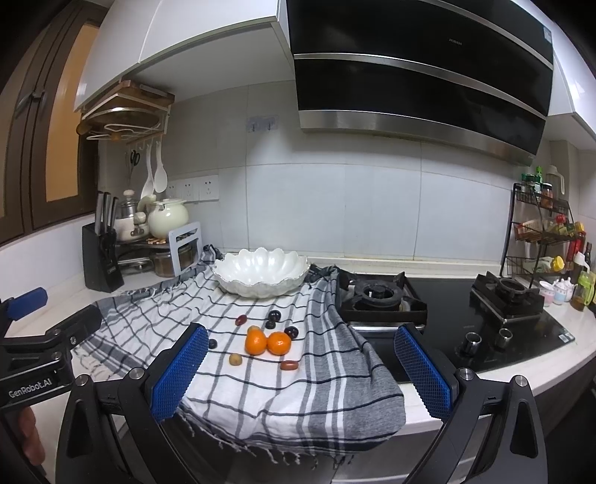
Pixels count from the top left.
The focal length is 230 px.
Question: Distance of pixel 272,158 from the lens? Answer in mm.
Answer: 702mm

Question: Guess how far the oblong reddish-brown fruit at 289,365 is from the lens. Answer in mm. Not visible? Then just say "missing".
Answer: 349mm

